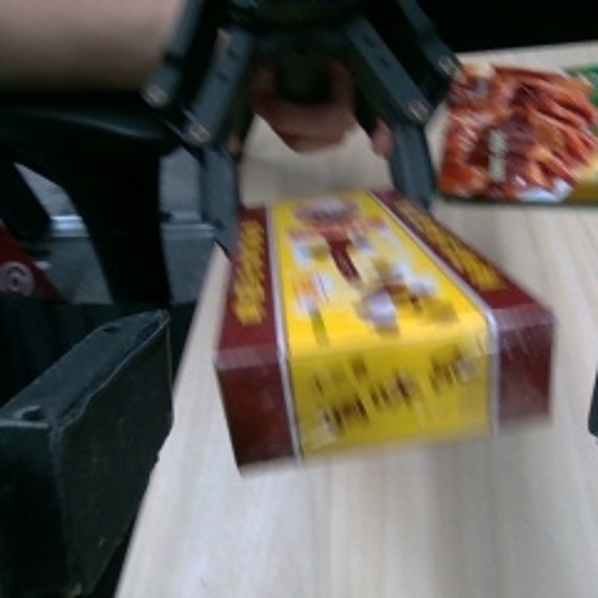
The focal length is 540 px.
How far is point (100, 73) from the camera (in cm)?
35.3
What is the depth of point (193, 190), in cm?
142.8
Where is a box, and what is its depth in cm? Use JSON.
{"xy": [384, 340], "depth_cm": 10.8}
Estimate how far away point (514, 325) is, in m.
0.108
